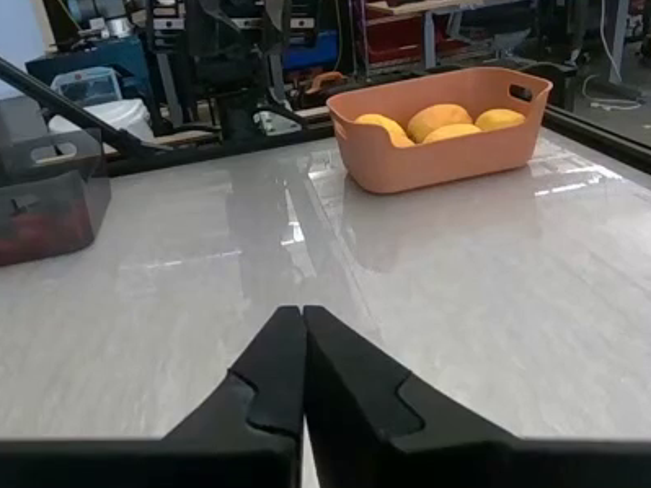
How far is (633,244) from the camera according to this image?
42.2 cm

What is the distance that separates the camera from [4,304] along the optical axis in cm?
43.0

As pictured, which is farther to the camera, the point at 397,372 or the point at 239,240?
the point at 239,240

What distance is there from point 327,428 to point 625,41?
408.5 centimetres

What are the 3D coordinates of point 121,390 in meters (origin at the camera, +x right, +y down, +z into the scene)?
(-0.130, 0.094, 0.323)

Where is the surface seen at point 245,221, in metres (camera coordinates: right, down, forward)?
(-0.082, -0.023, 0.530)

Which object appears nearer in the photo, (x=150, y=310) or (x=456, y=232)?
(x=150, y=310)

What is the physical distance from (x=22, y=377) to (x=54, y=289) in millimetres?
120

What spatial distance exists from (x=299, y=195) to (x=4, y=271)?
31.2 cm

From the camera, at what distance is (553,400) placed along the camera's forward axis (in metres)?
0.294

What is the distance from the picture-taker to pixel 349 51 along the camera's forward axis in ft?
11.347

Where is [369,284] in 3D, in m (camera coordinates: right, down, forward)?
(0.032, 0.030, 0.405)

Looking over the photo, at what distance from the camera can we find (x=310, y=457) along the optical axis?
0.090 m

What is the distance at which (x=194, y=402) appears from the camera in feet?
1.018

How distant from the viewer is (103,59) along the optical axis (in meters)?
2.620

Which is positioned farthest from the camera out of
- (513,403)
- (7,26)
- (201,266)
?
(7,26)

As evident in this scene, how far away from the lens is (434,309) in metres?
0.372

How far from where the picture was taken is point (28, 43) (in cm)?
345.1

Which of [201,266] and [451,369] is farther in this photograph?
[201,266]

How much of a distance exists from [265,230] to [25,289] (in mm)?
228

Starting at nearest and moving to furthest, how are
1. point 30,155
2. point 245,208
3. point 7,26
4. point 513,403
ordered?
point 513,403 → point 245,208 → point 30,155 → point 7,26

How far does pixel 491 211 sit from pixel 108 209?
419 mm

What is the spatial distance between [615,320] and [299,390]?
330mm
